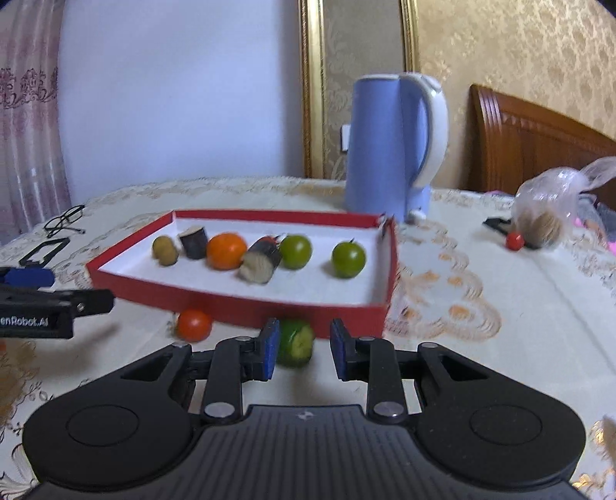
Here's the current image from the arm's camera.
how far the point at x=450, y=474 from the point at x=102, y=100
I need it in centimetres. 148.5
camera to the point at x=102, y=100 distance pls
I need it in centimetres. 91.4
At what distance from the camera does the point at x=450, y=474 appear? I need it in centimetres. 3.5
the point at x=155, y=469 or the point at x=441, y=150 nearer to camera point at x=155, y=469
